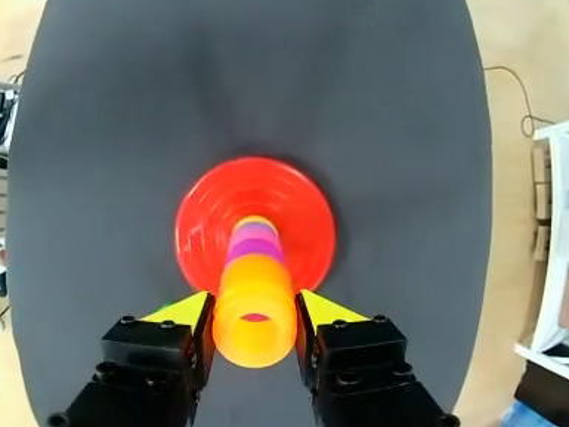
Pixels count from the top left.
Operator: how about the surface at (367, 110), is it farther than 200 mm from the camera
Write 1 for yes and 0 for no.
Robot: 1
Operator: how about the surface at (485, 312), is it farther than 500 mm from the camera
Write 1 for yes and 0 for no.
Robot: 1
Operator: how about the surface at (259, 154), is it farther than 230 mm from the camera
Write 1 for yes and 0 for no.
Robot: 1
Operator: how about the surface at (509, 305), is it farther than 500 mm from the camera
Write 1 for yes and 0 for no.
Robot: 1
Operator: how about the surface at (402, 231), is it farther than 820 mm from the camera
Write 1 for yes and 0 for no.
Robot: 0
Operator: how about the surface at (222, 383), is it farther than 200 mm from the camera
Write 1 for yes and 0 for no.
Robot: 1
